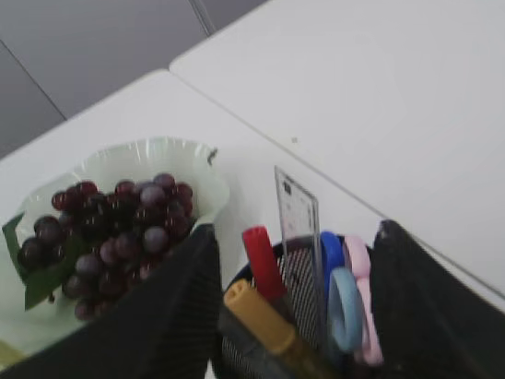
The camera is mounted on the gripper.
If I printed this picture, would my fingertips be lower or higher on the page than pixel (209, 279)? higher
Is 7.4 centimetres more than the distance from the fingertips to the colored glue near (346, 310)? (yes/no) yes
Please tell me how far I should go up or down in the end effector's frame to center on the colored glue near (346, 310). 4.9 centimetres down
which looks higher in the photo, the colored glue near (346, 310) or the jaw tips the jaw tips
